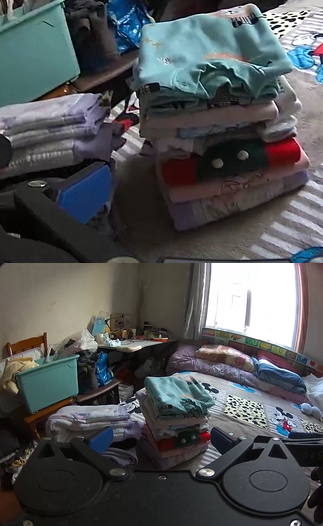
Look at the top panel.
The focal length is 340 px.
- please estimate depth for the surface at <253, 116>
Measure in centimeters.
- Somewhere near 42.2 centimeters.
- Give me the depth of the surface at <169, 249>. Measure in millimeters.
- That's 467 millimeters.
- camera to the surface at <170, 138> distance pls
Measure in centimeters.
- Close to 44.8 centimeters.
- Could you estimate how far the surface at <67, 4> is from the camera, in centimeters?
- The surface at <67, 4> sits about 114.9 centimeters away.
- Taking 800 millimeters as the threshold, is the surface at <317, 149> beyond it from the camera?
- no
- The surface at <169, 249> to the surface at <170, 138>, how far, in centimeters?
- Just about 15.9 centimeters.
